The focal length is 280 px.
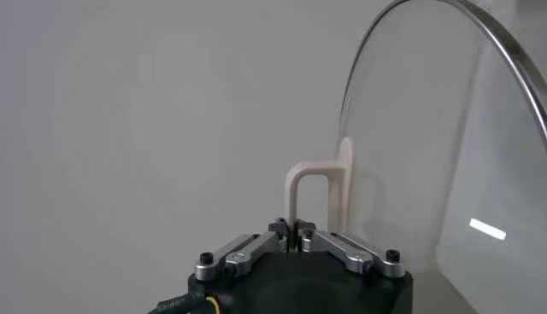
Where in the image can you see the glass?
(461,161)

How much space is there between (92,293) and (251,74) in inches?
22.22

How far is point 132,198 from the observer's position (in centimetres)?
55.5

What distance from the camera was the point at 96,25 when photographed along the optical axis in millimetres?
495

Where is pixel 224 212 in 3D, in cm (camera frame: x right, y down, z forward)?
(-10.4, 10.5, 56.2)

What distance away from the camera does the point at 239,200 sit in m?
0.56

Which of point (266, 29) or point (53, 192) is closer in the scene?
point (266, 29)

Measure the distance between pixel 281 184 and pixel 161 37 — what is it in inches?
13.61

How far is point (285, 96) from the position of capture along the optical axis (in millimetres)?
512

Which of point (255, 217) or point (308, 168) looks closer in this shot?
point (308, 168)

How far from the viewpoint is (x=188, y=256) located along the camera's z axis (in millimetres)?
579

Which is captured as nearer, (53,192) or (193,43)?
(193,43)

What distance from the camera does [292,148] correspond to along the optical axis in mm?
533

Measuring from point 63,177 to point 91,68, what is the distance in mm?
216

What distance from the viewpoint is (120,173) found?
54.4cm

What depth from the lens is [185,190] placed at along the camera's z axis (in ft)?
1.81

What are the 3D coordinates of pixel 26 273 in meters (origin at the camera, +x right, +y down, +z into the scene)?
(-0.512, 0.233, 0.570)

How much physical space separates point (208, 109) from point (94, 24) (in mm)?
249
